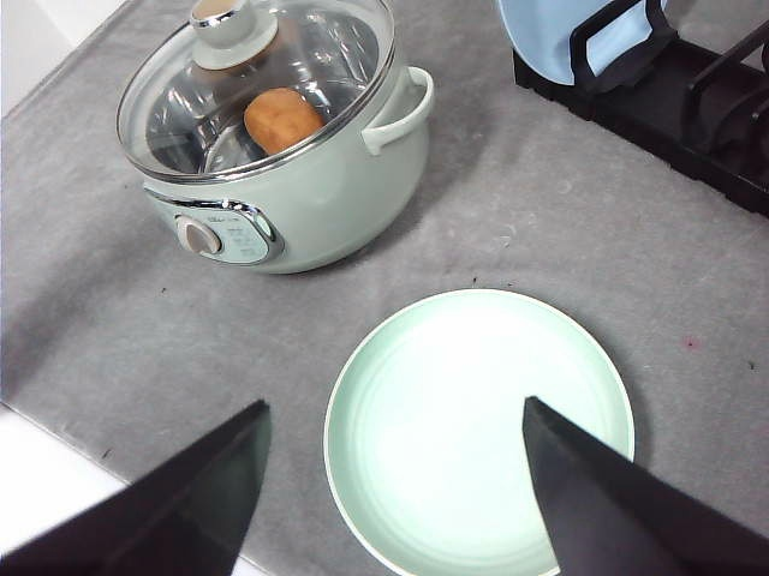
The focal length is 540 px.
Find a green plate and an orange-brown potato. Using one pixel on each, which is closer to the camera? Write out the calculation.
Green plate: at (481, 425), depth ≈ 37.2 cm
Orange-brown potato: at (282, 118), depth ≈ 46.4 cm
Depths: 37.2 < 46.4
Answer: green plate
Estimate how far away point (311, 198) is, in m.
0.399
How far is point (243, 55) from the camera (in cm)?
40.5
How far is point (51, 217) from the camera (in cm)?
63.5
